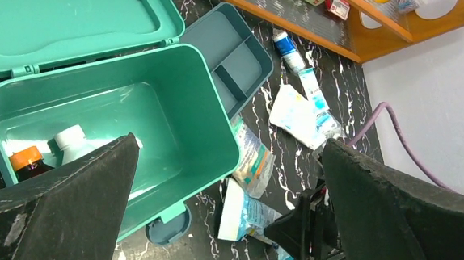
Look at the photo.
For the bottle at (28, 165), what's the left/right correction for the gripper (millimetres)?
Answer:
Close to 202 mm left.
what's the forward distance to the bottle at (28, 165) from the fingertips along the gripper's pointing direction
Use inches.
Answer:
Roughly 2.8 in.
